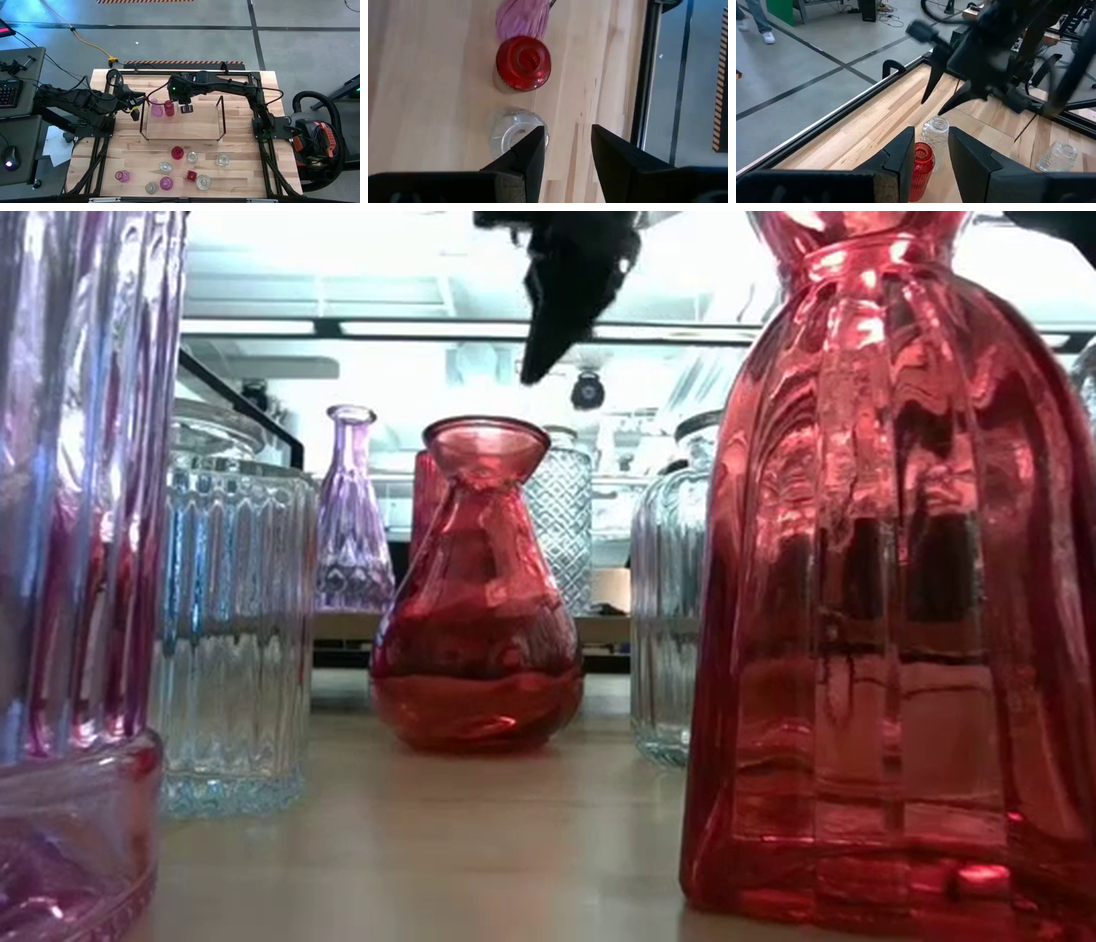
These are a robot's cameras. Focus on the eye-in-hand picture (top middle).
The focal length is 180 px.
wrist-cam vertical offset from the gripper axis to the red vase near 524,64:
up by 3.3 centimetres
required lateral move for the pink vase near 522,20:
left
the pink vase near 522,20 vert. offset from the gripper's centerline, wrist cam:
up by 7.0 centimetres
the red vase near 524,64 offset from the fingertips along pointing direction:
4.9 centimetres
the pink vase near 522,20 distance from lens:
22.0 centimetres
lateral correction for the red vase near 524,64:
left by 3.2 centimetres
